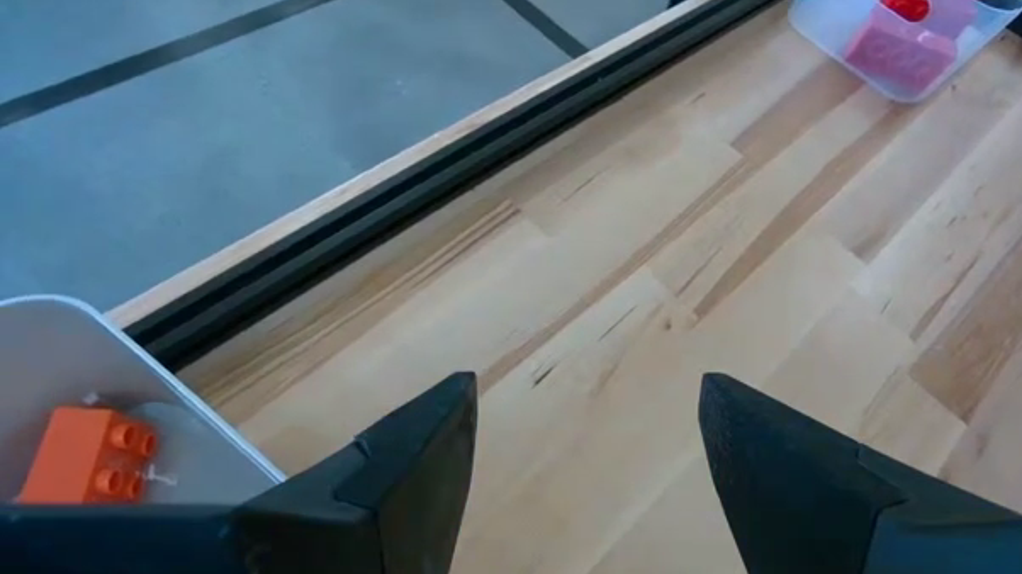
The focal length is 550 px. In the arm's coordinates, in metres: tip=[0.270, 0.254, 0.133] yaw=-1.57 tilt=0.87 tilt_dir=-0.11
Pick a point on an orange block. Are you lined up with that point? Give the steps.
Orange block: pixel (95, 450)
Where the gripper would land if lowered straight down: (526, 518)
Gap right in the image ≈ -0.160 m
Gap up in the image ≈ 0.014 m
Image right, in the arm's axes = (cos(yaw), sin(yaw)) = (cos(-1.57), sin(-1.57)) = (0.001, -1.000)
Image up, in the arm's axes = (-sin(yaw), cos(yaw)) = (1.000, 0.001)
Move = gap right * image right + gap up * image up = -0.160 * (0.001, -1.000) + 0.014 * (1.000, 0.001) = (0.014, 0.160) m
Target = tip + move = (0.270, 0.254) + (0.014, 0.160) = (0.284, 0.414) m
Distance to move = sqrt(0.014^2 + 0.160^2) = 0.161 m
Lined up (within 0.02 m)? 0.161 >= 0.02, so no
